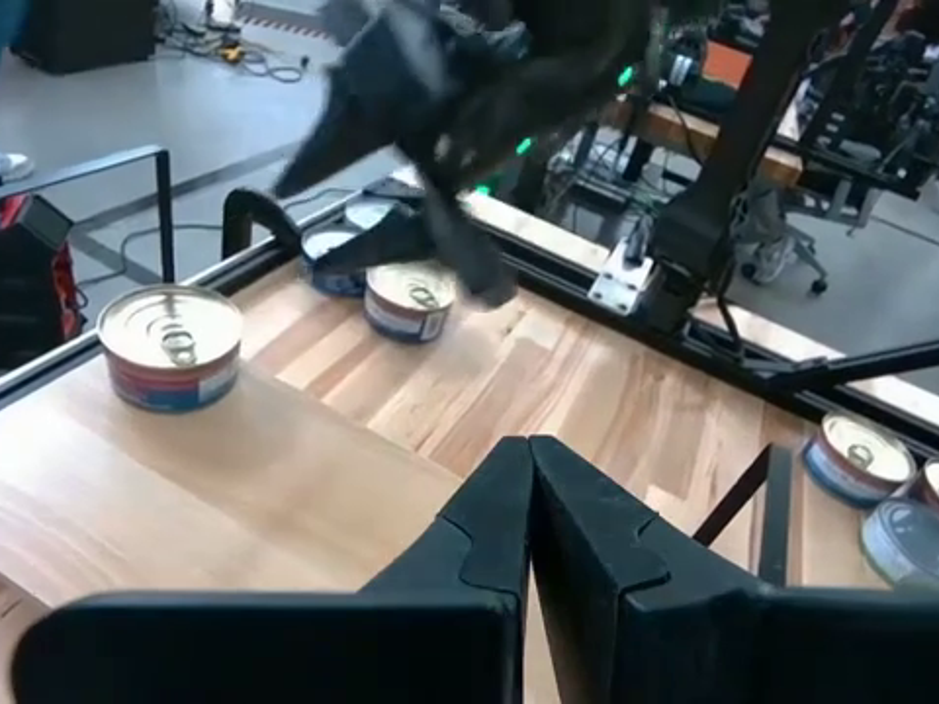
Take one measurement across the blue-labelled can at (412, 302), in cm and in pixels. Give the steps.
True span ~ 8.2 cm
Endpoints: (364, 302), (452, 302)
Span in the image = 452 - 364 = 88 px
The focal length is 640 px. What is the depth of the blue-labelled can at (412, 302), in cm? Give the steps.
Distance from the camera = focal length * true span / span in the image = 640 * 8.2 / 88 = 59.6 cm
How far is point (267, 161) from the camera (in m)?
2.69
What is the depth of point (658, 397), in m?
0.63
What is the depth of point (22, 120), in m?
2.46
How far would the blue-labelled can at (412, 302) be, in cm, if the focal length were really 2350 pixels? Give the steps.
Distance from the camera = focal length * true span / span in the image = 2350 * 8.2 / 88 = 219.0 cm
